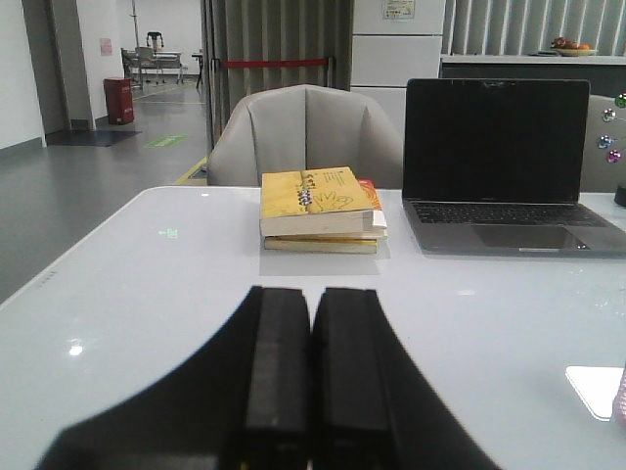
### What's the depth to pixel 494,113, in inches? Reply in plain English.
Roughly 31.1 inches.

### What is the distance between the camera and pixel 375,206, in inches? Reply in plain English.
Depth: 27.7 inches.

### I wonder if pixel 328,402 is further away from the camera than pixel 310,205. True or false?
false

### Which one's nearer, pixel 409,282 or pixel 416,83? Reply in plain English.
Pixel 409,282.

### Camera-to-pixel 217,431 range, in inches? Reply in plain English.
It's 2.5 inches away.

